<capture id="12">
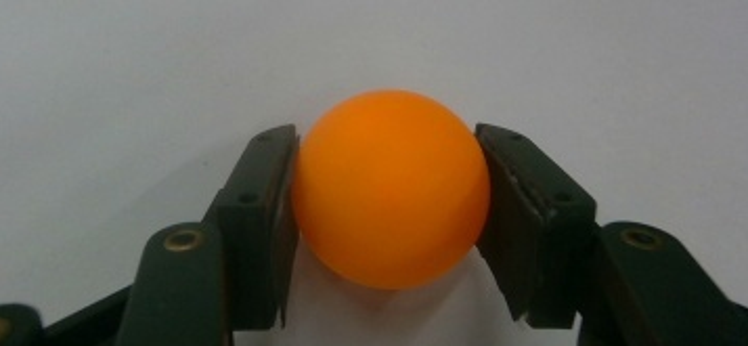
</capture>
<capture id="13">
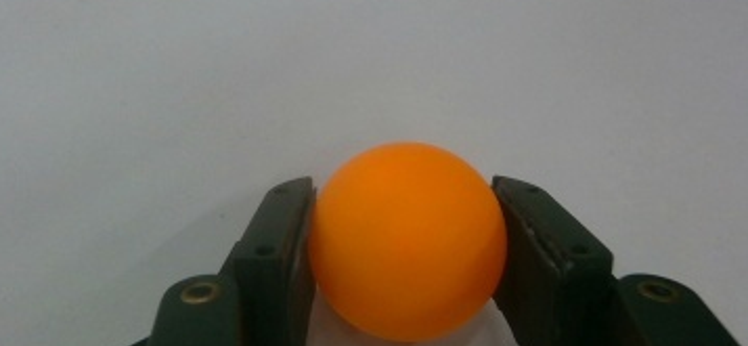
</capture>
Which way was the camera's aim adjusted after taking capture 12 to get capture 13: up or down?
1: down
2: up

2

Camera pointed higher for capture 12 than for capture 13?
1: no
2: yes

1

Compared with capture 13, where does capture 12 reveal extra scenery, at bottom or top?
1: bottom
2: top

1

